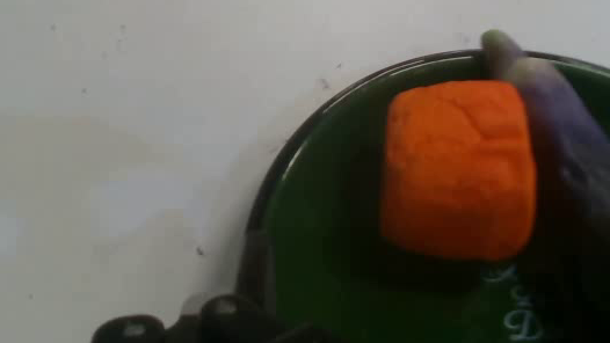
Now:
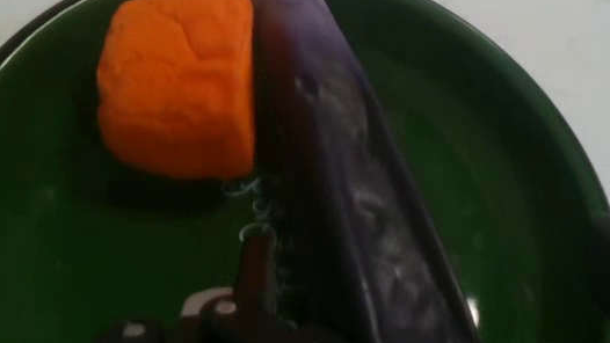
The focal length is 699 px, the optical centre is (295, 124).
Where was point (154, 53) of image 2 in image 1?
[443, 134]
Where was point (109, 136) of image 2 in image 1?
[398, 212]
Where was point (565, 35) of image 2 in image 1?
out of view
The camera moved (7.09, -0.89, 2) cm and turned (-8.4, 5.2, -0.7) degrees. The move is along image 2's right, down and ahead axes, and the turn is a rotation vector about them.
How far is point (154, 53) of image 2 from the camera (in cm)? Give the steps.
Match in image 1: (443, 134)
Lens distortion: small
Without the rotation = (443, 134) rotated by (8.4, -5.2, 0.7) degrees = (379, 33)
Parallax in x = 379 - 154 = 225 px
Pixels from centre = 379 - 295 = 84 px
Depth = (focal length * move right - pixels from centre * move ahead) / parallax = (699 * 7.09 - 84 * 2) / 225 = (4955.91 - 168) / 225 = 4787.91 / 225 = 21.3 cm
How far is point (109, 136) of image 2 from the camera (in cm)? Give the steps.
Match in image 1: (398, 212)
Lens distortion: small
Without the rotation = (398, 212) rotated by (8.4, -5.2, 0.7) degrees = (333, 110)
Parallax in x = 333 - 109 = 224 px
Pixels from centre = 333 - 295 = 38 px
Depth = (focal length * move right - pixels from centre * move ahead) / parallax = (699 * 7.09 - 38 * 2) / 224 = (4955.91 - 76) / 224 = 4879.91 / 224 = 21.8 cm
